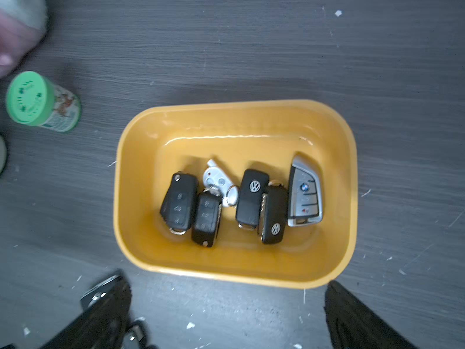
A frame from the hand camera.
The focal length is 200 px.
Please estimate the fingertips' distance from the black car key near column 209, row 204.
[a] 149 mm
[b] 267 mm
[a]
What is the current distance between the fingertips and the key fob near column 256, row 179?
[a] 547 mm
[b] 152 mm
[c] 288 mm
[b]
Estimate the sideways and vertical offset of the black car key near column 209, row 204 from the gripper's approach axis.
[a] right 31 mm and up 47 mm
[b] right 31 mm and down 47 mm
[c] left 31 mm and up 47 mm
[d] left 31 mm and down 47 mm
[d]
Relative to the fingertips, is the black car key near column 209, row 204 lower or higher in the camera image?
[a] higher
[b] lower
[a]
